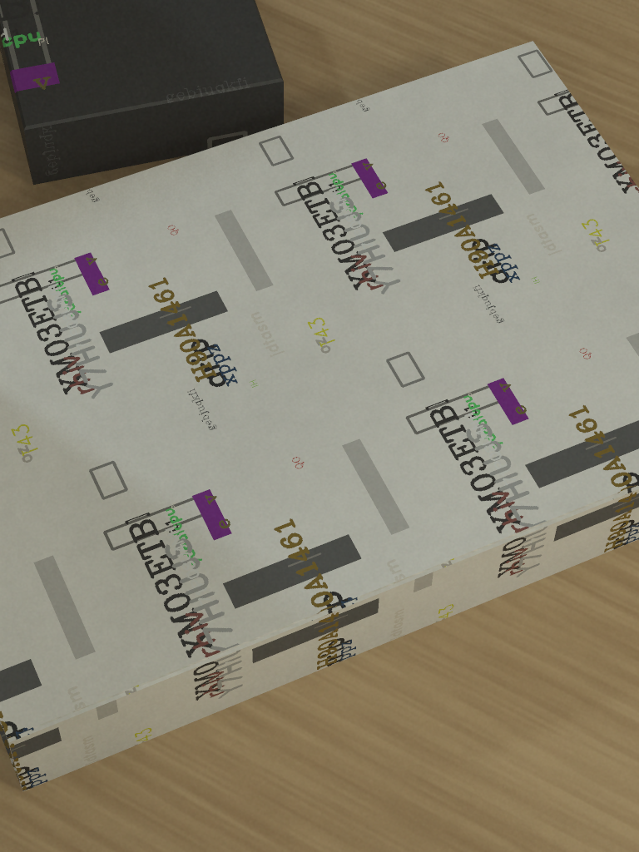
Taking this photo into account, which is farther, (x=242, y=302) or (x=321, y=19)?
(x=321, y=19)

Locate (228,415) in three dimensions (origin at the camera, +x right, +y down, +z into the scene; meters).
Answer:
(-0.025, -0.003, 0.540)

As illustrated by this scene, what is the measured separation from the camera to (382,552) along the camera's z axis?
0.516 meters

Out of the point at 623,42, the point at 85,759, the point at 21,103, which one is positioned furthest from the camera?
the point at 623,42

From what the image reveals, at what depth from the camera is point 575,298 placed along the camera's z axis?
1.852 feet

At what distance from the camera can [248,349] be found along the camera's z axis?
55.3 cm

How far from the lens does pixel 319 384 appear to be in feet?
1.792

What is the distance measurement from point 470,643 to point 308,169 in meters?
0.156

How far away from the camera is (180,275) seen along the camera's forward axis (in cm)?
56.7

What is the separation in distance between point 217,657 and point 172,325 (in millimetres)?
107

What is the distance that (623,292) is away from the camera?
1.856ft

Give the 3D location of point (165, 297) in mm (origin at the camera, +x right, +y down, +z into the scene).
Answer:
(-45, -38, 563)

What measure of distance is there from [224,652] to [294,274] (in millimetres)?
125

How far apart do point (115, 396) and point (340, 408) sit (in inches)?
2.50

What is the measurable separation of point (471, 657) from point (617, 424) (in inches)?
3.03

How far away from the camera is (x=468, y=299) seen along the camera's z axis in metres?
0.564

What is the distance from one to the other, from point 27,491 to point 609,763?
17.4 cm

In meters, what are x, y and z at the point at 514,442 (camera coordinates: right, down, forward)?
(0.054, 0.005, 0.536)

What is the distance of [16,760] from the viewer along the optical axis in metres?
0.495

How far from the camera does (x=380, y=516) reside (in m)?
0.522

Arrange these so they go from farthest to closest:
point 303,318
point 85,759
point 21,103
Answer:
point 21,103 → point 303,318 → point 85,759

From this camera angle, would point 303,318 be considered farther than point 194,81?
No
